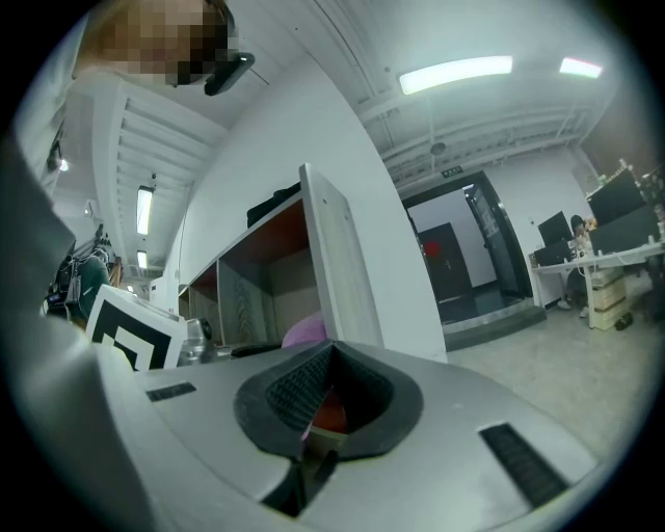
From the camera's point of view, is the end panel near (338, 282) or the spot at pixel (372, 245) farther away?
A. the spot at pixel (372, 245)
B. the end panel near (338, 282)
A. the spot at pixel (372, 245)

From the camera's point of view, is the spot at pixel (340, 200) or the spot at pixel (428, 225) farther away?
A. the spot at pixel (340, 200)
B. the spot at pixel (428, 225)
B. the spot at pixel (428, 225)

From the camera's point of view, is the spot at pixel (307, 234) or the spot at pixel (463, 281) farther away?
A. the spot at pixel (463, 281)
B. the spot at pixel (307, 234)
A. the spot at pixel (463, 281)

